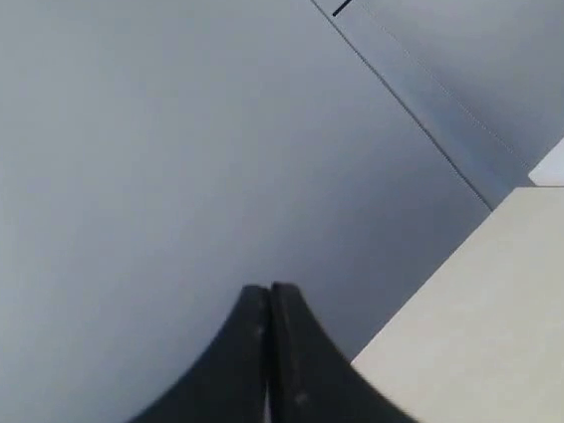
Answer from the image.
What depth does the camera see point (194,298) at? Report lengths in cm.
about 91.0 centimetres
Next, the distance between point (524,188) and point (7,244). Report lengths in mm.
about 830 millimetres
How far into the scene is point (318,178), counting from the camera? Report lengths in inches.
about 36.7 inches
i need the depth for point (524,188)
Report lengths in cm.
about 69.8 centimetres
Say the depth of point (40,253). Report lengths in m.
about 0.858 metres
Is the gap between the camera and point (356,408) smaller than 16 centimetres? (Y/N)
Y
